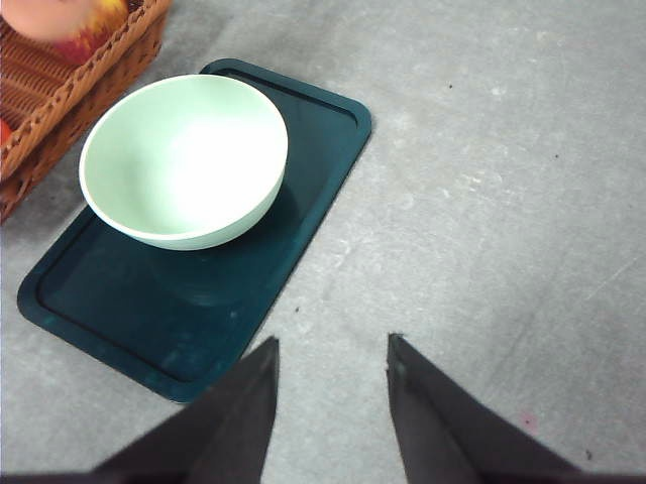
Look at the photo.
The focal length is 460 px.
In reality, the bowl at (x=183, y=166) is 0.133 m wide.
